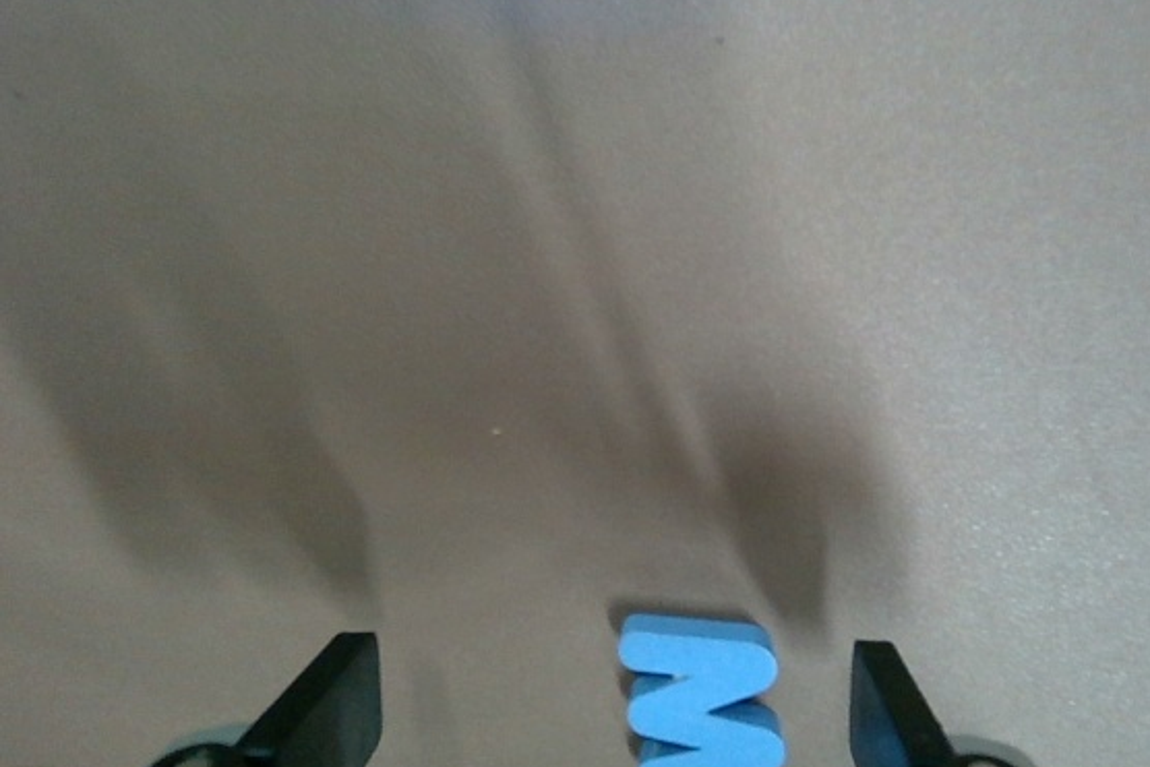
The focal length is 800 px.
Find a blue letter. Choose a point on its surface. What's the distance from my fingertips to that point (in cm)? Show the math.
Where the fingertips would meet: pixel (618, 679), depth: about 16.4 cm
Blue letter: pixel (710, 739), depth: about 16.4 cm
Forward = object depth - fingertip depth = 16.4 - 16.4 = 0.0 cm
Right of the fingertips: about 1.9 cm
Down from the fingertips: about 1.2 cm
Distance = sqrt(forward^2 + right^2 + down^2) = sqrt(0.0^2 + 1.9^2 + 1.2^2) = 2.2 cm
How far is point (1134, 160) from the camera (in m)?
0.140
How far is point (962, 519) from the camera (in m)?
0.157
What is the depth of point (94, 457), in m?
0.169
